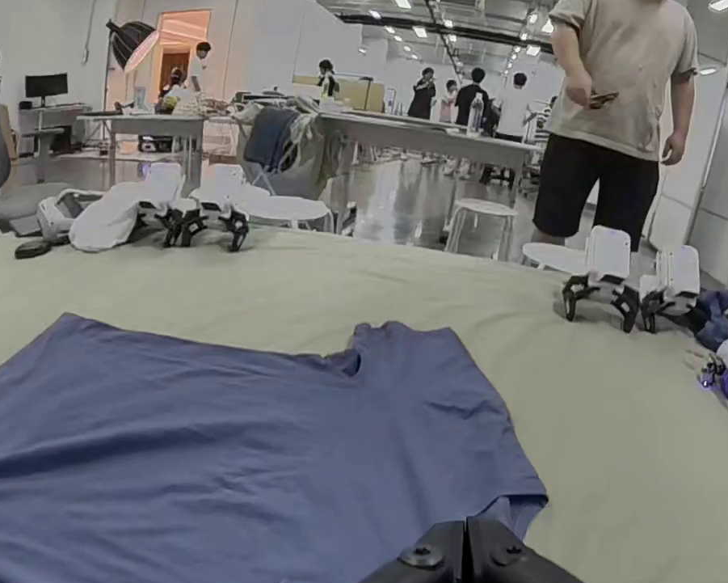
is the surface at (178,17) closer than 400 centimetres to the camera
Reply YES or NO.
NO

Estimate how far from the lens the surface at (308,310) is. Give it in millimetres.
744 millimetres

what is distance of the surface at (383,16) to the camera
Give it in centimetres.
706.6 centimetres

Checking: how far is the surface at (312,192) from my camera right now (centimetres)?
278.5 centimetres

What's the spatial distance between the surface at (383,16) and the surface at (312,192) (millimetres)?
5945 millimetres

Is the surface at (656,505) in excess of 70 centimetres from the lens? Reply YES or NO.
NO

